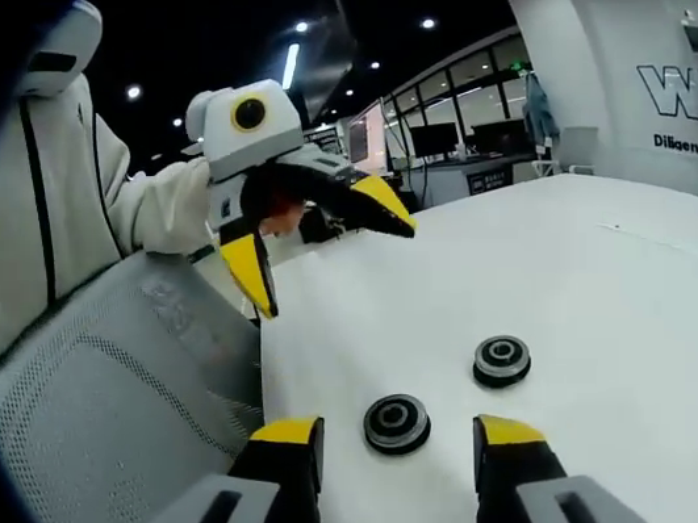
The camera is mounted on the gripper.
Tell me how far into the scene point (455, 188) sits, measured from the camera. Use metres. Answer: Roughly 2.125 metres from the viewpoint.
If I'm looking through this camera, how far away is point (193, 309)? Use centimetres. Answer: Close to 29.5 centimetres.
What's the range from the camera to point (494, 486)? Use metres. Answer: Its depth is about 0.051 metres.
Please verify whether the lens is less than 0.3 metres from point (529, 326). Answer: yes
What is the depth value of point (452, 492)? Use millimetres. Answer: 106 millimetres.
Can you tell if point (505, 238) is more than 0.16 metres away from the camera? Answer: yes
